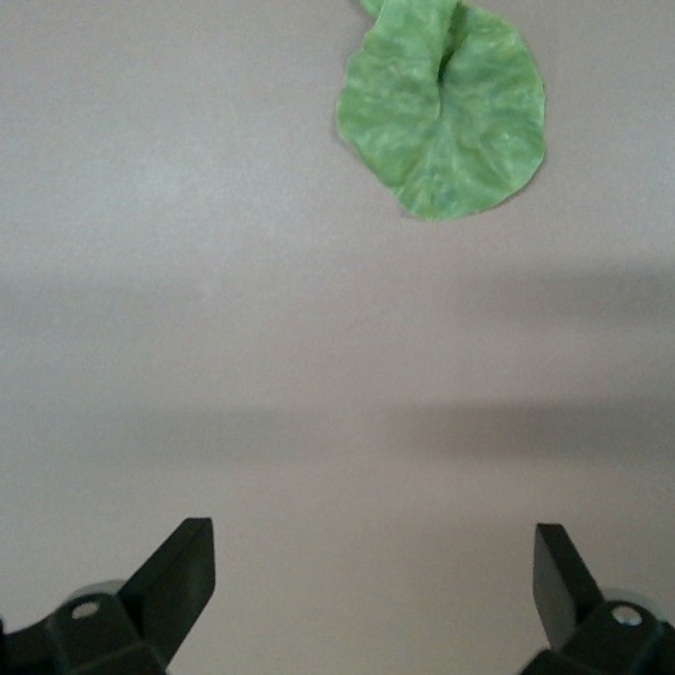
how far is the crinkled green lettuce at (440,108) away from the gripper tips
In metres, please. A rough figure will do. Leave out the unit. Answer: 0.23
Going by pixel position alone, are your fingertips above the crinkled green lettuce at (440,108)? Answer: no
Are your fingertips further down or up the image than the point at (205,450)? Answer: down
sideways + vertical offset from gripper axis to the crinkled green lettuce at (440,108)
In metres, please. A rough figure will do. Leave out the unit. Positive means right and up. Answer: 0.03, 0.18
